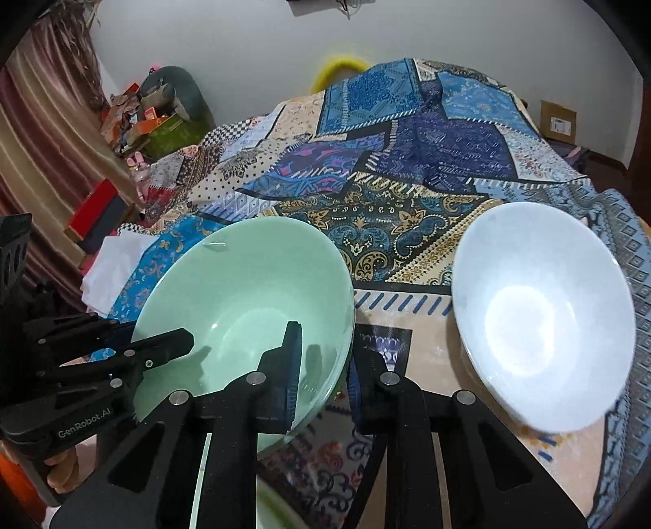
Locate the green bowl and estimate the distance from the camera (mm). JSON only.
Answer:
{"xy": [248, 297], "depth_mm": 177}

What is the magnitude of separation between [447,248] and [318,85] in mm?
1368

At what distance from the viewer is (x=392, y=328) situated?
0.505 ft

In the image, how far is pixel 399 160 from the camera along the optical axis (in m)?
0.276

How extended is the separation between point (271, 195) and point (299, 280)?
19.0cm

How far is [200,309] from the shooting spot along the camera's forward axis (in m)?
0.168

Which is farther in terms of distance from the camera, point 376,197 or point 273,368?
point 376,197

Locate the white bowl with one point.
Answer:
(541, 313)

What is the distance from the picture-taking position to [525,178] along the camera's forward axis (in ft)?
0.735

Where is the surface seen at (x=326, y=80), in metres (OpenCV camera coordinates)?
(0.043, -1.020, 1.070)

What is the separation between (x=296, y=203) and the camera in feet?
0.831

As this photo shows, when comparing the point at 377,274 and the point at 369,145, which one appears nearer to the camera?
the point at 377,274

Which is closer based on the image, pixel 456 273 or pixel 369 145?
pixel 456 273

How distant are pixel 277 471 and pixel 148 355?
10.1cm

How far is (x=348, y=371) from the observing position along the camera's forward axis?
94 mm

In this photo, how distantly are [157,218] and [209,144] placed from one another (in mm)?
339

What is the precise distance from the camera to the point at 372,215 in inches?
7.50

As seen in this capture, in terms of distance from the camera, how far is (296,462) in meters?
0.113

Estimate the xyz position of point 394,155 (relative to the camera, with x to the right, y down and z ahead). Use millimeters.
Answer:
(96, -146, 285)
